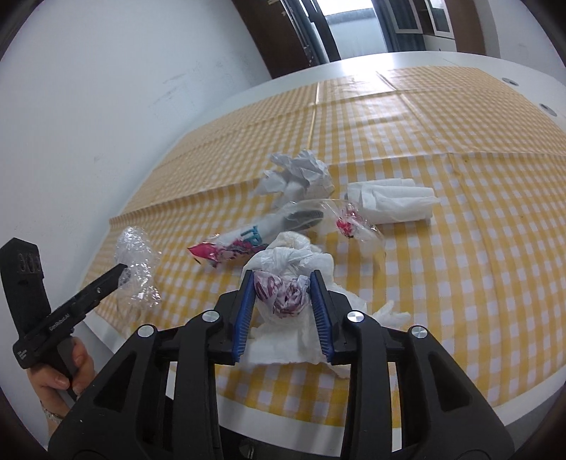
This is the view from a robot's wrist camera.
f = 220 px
1. What distance separates the point seen at x=393, y=200 from the point at x=348, y=314? In inches, please.
5.2 in
2. The point at x=247, y=216 nearer to the lens than the crumpled white tissue seen at x=294, y=346?
no
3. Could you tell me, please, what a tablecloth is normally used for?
Covering and protecting a table
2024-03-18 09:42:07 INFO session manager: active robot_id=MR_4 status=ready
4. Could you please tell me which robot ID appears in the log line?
MR_4
5. The point seen at x=393, y=200 closer than the point at x=439, y=115?
yes
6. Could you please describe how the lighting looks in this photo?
The scene is lit by fairly soft light, with a bright window at the top.
7. Say how far the crumpled white tissue seen at x=294, y=346 is from the point at x=247, y=216. In inches, please.
7.2 in
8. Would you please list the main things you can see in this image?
There are crumpled white tissues, plastic wrappers, a checked tablecloth, a black gripper and part of a person's hand.
